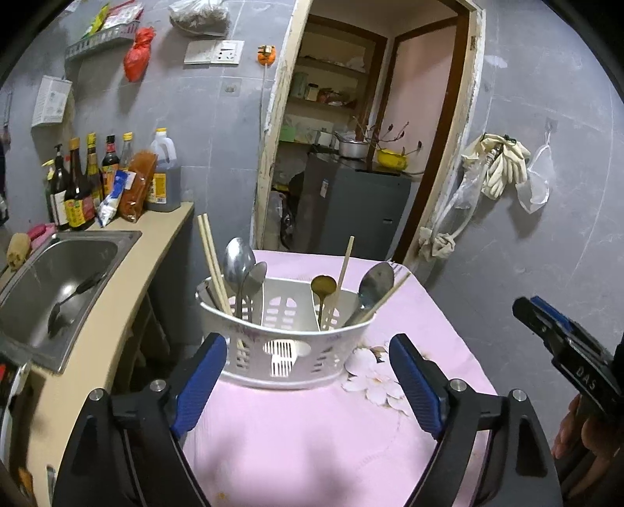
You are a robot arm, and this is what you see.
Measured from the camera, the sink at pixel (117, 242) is 17.3 in away.
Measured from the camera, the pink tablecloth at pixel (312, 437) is 9.3 in away.
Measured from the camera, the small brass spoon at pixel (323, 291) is 10.8 in away.
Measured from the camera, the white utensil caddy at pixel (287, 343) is 8.8 in away.
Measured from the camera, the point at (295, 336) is 8.5 in away.
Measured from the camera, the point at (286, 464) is 7.9 in away.
